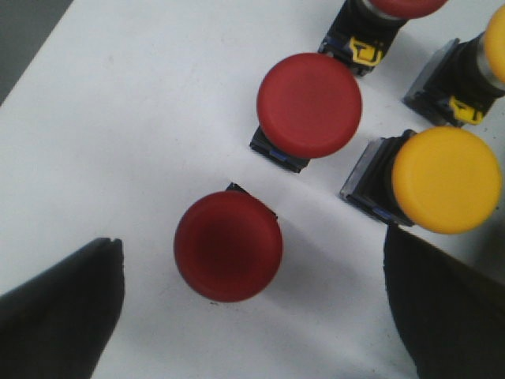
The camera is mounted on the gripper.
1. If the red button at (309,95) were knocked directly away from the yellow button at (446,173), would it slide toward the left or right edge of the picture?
left
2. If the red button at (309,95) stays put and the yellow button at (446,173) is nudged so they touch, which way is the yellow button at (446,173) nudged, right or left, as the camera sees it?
left
